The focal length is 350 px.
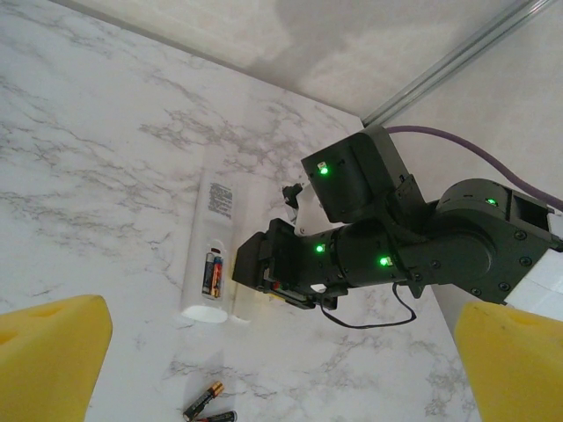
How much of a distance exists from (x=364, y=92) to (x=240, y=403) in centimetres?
67.8

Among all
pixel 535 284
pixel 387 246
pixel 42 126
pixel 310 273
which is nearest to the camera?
pixel 535 284

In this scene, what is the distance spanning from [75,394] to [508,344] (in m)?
0.101

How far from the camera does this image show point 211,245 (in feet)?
1.246

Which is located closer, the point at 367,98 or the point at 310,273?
the point at 310,273

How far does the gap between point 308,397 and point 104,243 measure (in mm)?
281

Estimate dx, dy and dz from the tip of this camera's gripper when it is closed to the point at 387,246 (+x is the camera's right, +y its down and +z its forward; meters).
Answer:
(0.080, -0.002, 0.164)

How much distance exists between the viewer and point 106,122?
0.387m

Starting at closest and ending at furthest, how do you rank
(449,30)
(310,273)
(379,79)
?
1. (310,273)
2. (449,30)
3. (379,79)

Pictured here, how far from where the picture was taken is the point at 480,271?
0.699ft

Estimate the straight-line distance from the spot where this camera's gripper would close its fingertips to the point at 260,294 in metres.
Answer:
0.331

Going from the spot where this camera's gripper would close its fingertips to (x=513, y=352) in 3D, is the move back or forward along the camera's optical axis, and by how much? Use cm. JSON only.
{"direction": "back", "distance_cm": 2.2}

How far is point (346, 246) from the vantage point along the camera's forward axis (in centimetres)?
28.5

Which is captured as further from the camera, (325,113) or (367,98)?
(367,98)

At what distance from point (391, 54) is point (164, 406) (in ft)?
2.304

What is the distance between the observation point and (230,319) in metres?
0.376

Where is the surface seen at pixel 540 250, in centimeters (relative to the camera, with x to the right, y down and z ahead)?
(15.5, 2.4, 20.2)

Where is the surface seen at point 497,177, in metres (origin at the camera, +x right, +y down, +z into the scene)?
(0.432, -0.064, 0.679)

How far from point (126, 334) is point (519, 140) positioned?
0.737 m

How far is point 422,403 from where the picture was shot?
52.1 centimetres

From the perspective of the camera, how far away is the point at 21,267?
277 mm

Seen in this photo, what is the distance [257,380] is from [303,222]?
17.6cm

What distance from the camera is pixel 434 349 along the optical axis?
60.6cm

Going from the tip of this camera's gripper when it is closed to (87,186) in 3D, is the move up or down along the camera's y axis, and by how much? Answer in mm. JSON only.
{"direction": "up", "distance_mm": 52}

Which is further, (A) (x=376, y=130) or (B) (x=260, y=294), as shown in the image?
(B) (x=260, y=294)

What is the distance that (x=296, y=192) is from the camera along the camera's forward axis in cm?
37.6

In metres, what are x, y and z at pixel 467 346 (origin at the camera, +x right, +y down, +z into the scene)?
(0.050, 0.036, 0.091)
